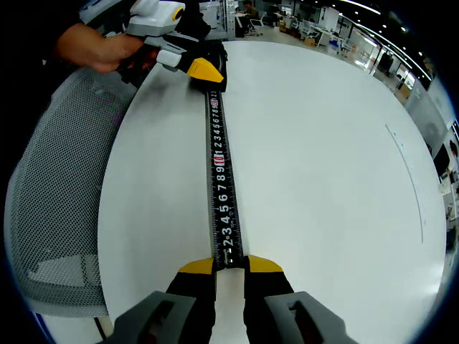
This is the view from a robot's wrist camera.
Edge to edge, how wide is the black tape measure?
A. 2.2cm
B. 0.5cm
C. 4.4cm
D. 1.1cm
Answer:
A
